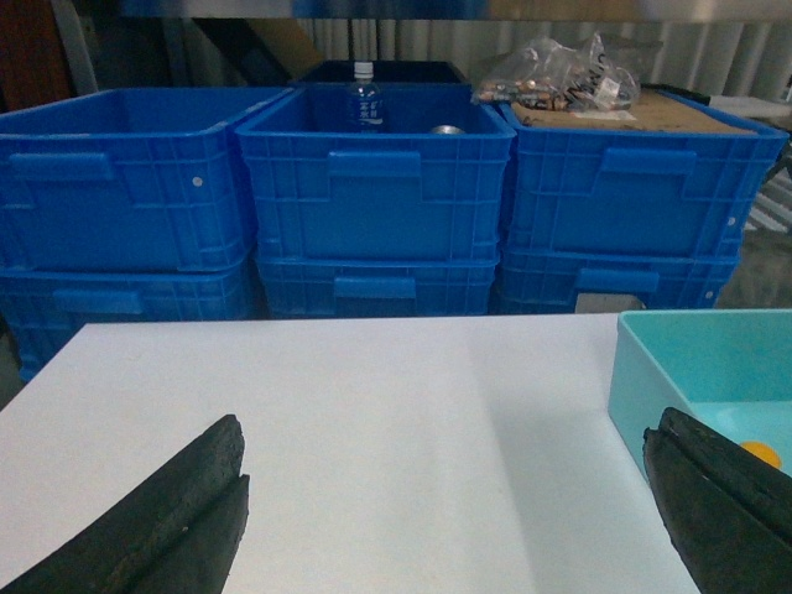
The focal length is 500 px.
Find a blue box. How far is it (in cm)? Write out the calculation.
Pixel: (303, 287)
Endpoints: (265, 288), (489, 288)
Size in pixels = 489 - 265 = 224 px
True size ≈ 29.1 cm
Depth = focal length × true size / size in pixels = 500 × 29.1 / 224 = 65.0 cm
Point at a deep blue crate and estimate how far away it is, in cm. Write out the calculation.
Pixel: (45, 306)
Endpoints: (10, 327), (252, 260)
Size in pixels = √((252 - 10)² + (327 - 260)²) = 251 px
True size ≈ 32.3 cm
Depth = focal length × true size / size in pixels = 500 × 32.3 / 251 = 64.3 cm
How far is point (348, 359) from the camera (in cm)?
54.1
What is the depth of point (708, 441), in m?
0.087
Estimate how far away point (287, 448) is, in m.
0.428
